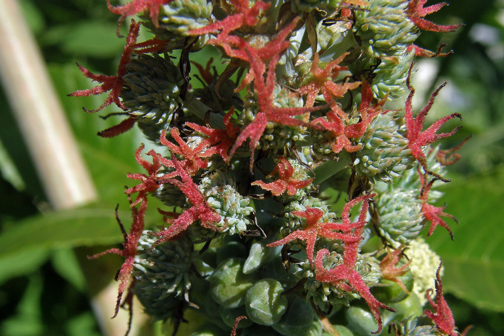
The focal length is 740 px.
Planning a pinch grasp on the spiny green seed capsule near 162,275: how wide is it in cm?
around 0.9 cm

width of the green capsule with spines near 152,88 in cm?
around 1.0 cm

